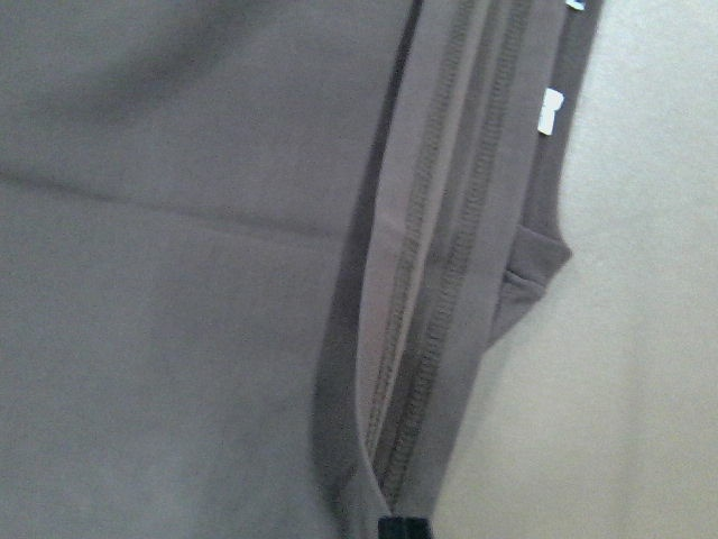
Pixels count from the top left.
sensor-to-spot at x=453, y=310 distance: 195 mm
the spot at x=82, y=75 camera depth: 200 mm
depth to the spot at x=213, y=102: 202 mm
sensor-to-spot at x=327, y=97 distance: 206 mm
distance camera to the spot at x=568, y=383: 196 mm
